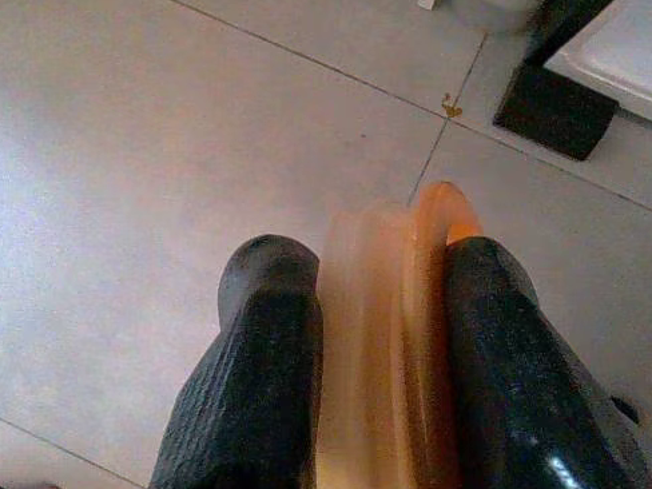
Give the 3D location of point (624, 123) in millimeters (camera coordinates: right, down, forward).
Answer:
(341, -138, 610)

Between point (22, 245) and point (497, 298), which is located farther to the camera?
point (22, 245)

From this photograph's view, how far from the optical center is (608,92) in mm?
559

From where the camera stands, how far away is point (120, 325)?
69.7 centimetres

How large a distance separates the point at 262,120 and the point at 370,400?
2.003 feet

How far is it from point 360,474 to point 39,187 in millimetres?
732

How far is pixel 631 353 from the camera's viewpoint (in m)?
0.630

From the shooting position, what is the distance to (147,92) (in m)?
0.669

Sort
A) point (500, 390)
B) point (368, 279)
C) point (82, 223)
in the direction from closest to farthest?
1. point (500, 390)
2. point (368, 279)
3. point (82, 223)

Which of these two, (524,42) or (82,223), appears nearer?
(524,42)

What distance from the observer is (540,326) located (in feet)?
0.218

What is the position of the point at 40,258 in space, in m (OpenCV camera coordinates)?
(-0.367, 0.018, 0.703)

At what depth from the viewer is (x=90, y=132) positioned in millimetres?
680

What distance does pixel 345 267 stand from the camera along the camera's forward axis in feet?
0.298

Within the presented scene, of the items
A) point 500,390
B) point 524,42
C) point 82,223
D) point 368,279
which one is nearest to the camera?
point 500,390

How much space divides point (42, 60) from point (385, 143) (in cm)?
43.7

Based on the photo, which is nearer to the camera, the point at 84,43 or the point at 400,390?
the point at 400,390

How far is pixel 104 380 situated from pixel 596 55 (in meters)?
0.686

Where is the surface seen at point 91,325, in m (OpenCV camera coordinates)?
(-0.301, 0.104, 0.703)

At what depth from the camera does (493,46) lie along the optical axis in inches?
24.51

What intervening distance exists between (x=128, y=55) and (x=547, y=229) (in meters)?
0.545

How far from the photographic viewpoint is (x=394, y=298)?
83mm

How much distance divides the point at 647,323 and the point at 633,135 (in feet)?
0.723
